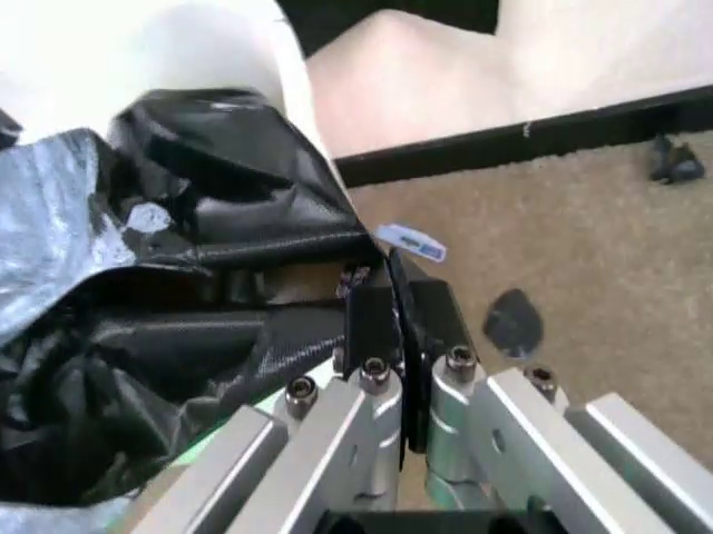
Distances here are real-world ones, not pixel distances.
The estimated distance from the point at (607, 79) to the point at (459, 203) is 19.5 cm.
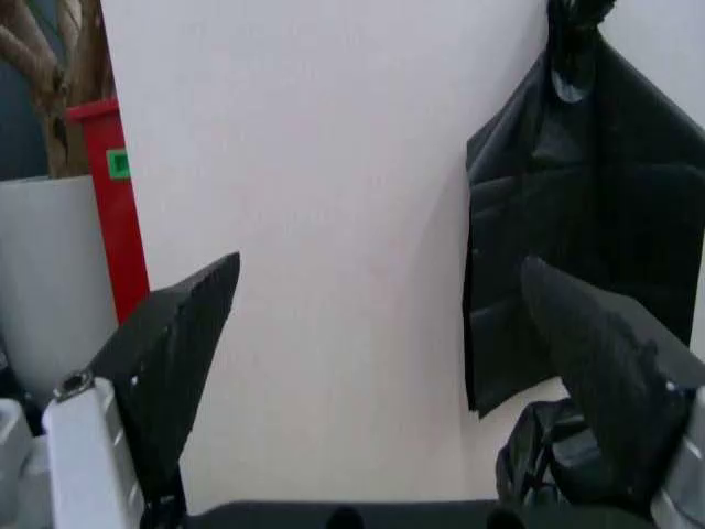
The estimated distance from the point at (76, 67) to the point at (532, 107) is 94.3 cm.
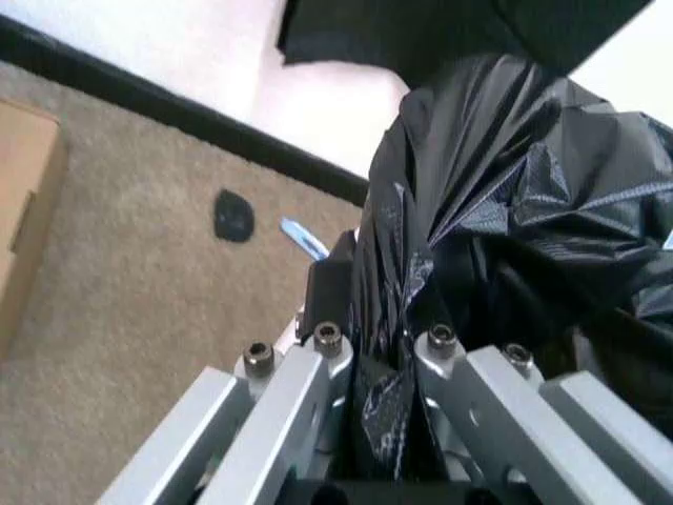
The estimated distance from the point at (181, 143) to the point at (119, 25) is 13.2 cm.
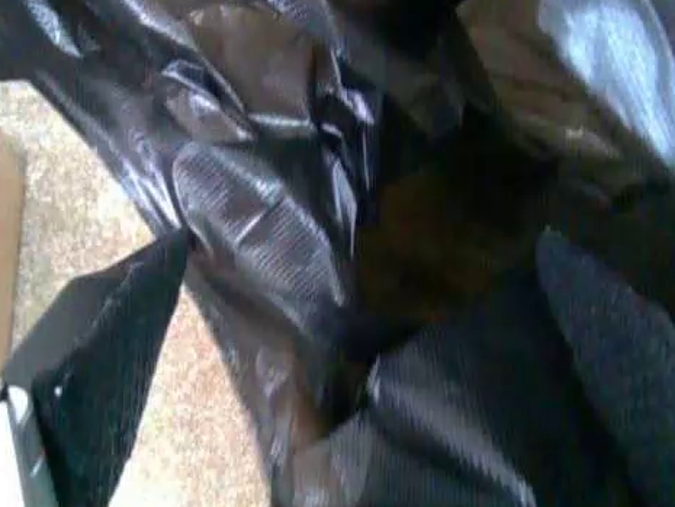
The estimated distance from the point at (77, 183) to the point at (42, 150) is 3.8 cm.
